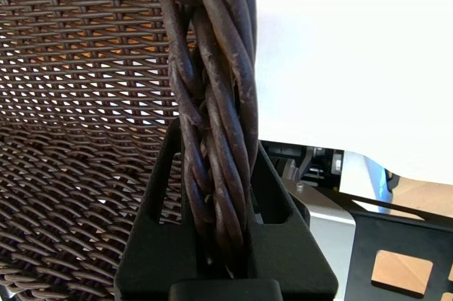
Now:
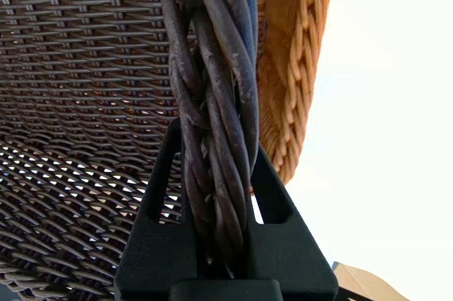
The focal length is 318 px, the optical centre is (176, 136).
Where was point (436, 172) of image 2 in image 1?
[412, 49]
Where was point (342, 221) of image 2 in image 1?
[339, 119]
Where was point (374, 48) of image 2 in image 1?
out of view
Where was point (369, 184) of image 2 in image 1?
[356, 76]
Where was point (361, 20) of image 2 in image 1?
out of view
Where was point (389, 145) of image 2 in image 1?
[366, 33]
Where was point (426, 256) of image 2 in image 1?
[422, 137]
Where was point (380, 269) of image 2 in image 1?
[382, 160]
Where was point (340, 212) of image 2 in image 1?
[336, 110]
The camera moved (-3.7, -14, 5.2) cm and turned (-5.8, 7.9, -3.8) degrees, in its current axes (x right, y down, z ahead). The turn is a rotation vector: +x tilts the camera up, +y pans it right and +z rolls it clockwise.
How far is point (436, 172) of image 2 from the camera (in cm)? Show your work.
In image 1: (412, 49)
Lens distortion: small
Without the rotation = (412, 49) rotated by (5.8, -7.9, 3.8) degrees = (361, 36)
Disparity in y = 36 − 172 = -136 px
Pixels from centre = 36 − 136 = -100 px
Depth = (focal length × move down − pixels from centre × move ahead) / disparity = (318 × (-14) − (-100) × 5.2) / (-136) = (-4452 − (-520)) / (-136) = -3932 / (-136) = 28.9 cm
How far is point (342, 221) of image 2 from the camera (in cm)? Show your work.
In image 1: (339, 119)
Lens distortion: small
Without the rotation = (339, 119) rotated by (5.8, -7.9, 3.8) degrees = (290, 97)
Disparity in y = 97 − 221 = -124 px
Pixels from centre = 97 − 136 = -39 px
Depth = (focal length × move down − pixels from centre × move ahead) / disparity = (318 × (-14) − (-39) × 5.2) / (-124) = (-4452 − (-202.8)) / (-124) = -4249.2 / (-124) = 34.3 cm
